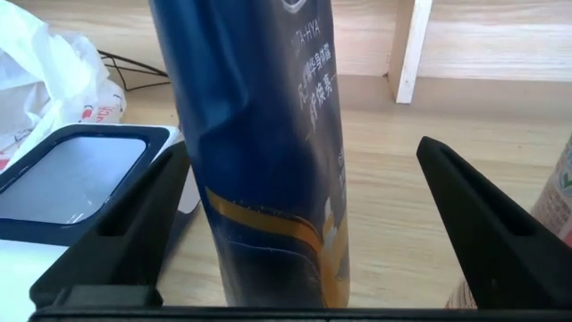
camera distance difference pixel <117, 181> vs the blue pouch @ <267, 153> ... 0.101m
nearest to cam (pixel <479, 264>|pixel <78, 29>) ... pixel <479, 264>
depth at pixel <251, 216> ... 0.066m
pixel <507, 167> vs pixel <130, 75> farther ... pixel <130, 75>
dist pixel <251, 216> to pixel <117, 181> ... 0.127m
